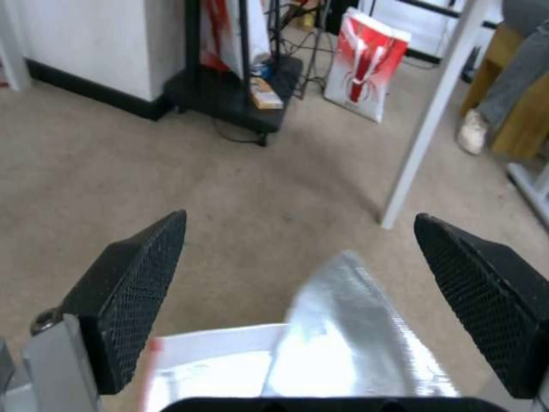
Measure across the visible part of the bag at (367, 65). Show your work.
Physical size: about 26.1 cm
Opposite edges: (335, 54), (392, 74)
Size in the image = sqrt((392 - 335)^2 + (74 - 54)^2) = 60 px
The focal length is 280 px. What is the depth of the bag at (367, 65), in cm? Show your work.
Depth = focal length * physical size / size in the image = 280 * 26.1 / 60 = 121.8 cm
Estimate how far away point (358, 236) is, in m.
0.78
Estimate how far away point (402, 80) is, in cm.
190.8
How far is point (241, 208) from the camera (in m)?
0.76
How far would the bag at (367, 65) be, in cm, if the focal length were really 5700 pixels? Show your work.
Depth = focal length * physical size / size in the image = 5700 * 26.1 / 60 = 2479.5 cm
